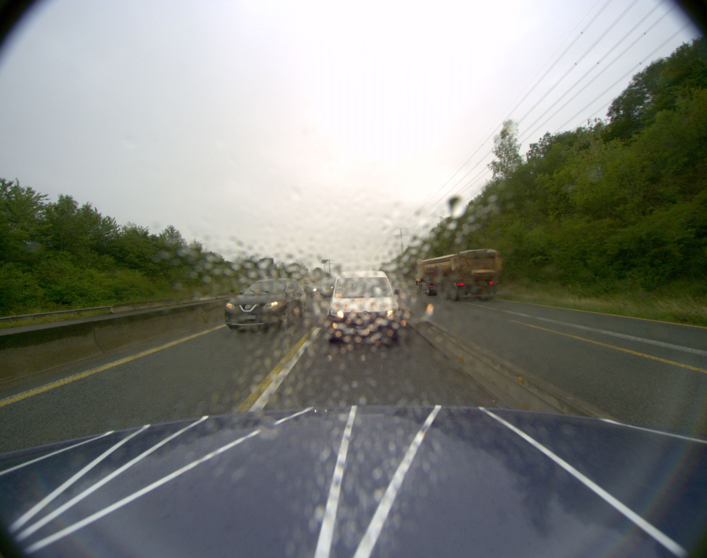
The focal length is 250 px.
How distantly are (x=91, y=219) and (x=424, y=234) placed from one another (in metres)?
74.2

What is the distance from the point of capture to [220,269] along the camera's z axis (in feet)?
203

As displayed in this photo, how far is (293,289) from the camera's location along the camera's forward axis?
994 cm

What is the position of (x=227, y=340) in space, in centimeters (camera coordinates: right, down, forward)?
(-370, 172, 722)

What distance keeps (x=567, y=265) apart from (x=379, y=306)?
15.0m

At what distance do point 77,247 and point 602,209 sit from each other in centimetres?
5271

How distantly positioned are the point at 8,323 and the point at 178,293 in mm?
23284

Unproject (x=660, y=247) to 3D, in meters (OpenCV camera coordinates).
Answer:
(13.24, -1.48, 10.76)

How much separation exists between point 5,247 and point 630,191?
155ft

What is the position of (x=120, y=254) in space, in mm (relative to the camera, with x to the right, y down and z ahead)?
(-33407, -3858, 35325)

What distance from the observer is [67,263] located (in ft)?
92.4

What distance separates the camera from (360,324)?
5.27m

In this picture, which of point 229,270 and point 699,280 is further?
point 229,270

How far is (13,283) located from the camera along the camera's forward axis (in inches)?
800

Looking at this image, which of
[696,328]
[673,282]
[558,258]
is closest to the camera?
[696,328]

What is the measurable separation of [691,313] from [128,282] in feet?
150

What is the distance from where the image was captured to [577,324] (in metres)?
7.81

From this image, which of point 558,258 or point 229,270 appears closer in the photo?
point 558,258

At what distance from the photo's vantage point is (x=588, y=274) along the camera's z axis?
13230 millimetres

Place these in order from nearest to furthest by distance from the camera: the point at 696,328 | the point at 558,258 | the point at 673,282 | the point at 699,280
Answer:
the point at 696,328 → the point at 699,280 → the point at 673,282 → the point at 558,258

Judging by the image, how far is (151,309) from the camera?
26.9m

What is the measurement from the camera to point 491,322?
343 inches

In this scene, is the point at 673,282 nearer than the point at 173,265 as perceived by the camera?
Yes
